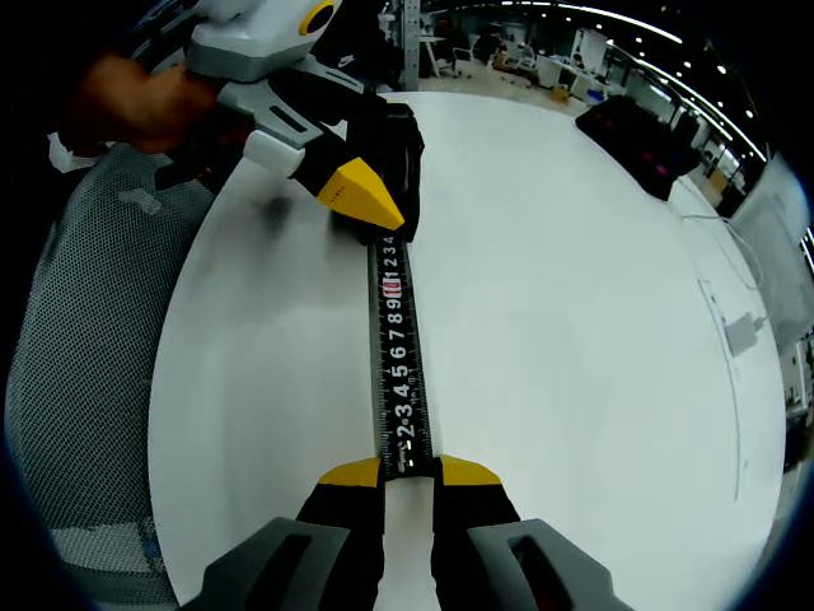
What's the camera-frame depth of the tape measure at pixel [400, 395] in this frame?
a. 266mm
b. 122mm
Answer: b
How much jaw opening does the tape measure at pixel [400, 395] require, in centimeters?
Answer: 2.3cm
